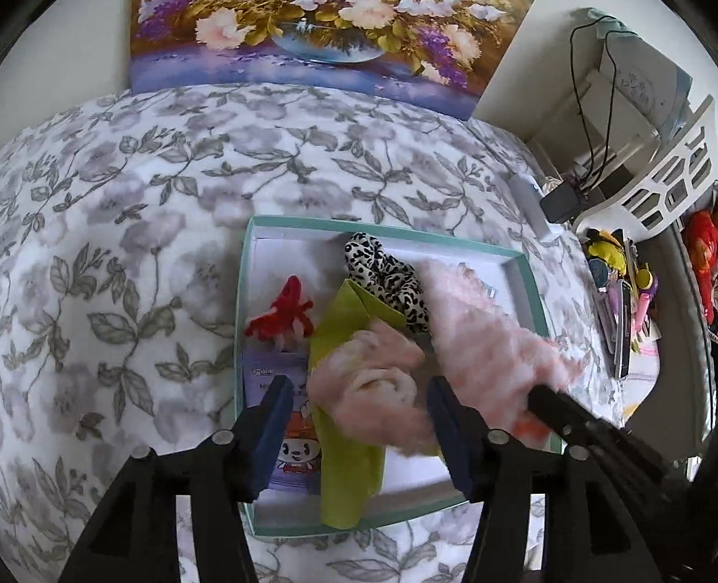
What is the distance between the camera and point column 271, row 79, in cm?

around 34 centimeters

depth of point column 306, row 219 relative to point column 165, row 462, how much more
(Unit: cm)

around 17 centimeters

How far is point column 384, row 151 from where the picture was taken, in cm?

around 33 centimeters

Point column 214, row 306 and point column 286, row 535: which one is nearer to the camera?

point column 286, row 535

